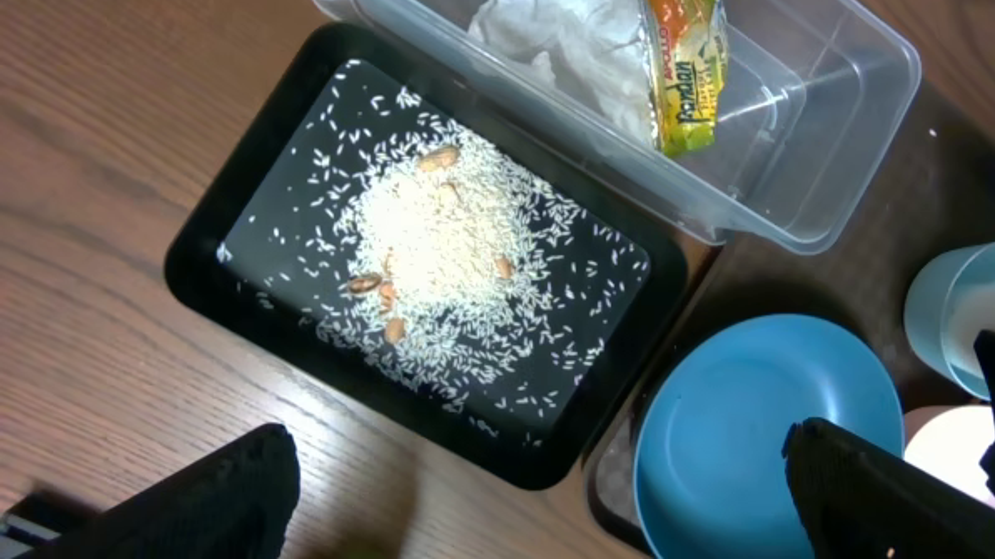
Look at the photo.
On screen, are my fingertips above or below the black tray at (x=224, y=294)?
below
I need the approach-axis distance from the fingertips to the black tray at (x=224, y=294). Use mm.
223
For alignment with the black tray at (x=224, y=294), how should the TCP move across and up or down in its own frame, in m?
left: 0.197, down: 0.096
